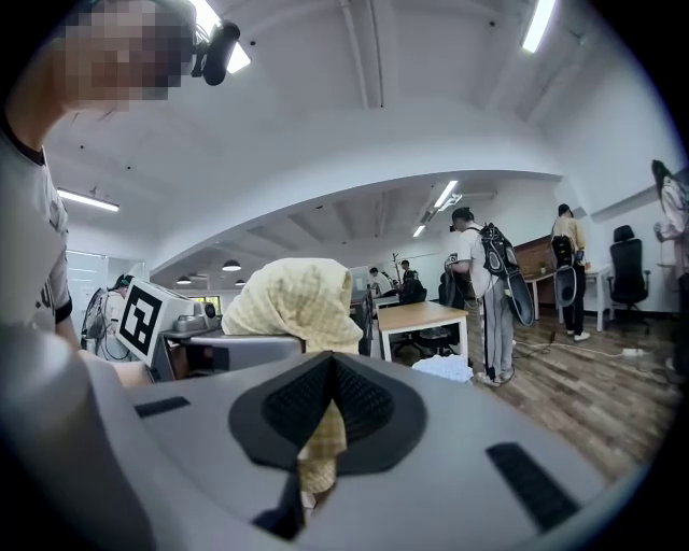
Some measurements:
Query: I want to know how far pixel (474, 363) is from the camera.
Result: 4.4 feet
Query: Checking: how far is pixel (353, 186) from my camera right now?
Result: 4.7 feet
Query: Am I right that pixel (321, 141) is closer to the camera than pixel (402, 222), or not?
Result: yes
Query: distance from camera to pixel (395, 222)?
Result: 17.4 feet
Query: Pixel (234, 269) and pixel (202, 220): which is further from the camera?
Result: pixel (234, 269)
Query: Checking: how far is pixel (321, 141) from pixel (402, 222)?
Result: 14.5 feet
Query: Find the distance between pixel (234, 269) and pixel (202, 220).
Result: 6.2 feet
